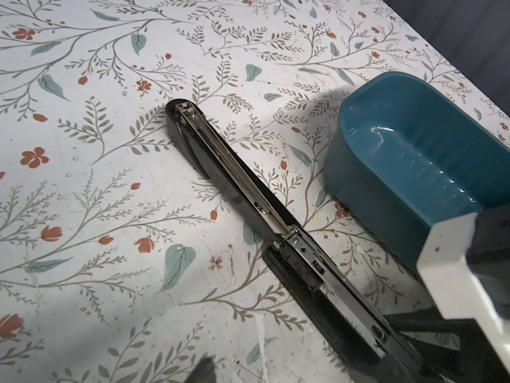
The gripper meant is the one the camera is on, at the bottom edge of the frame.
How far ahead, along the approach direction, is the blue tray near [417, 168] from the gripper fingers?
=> Close to 10.3 inches.
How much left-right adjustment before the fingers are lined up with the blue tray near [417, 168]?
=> 5.7 inches right.
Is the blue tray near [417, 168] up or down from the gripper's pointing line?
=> Shift down.
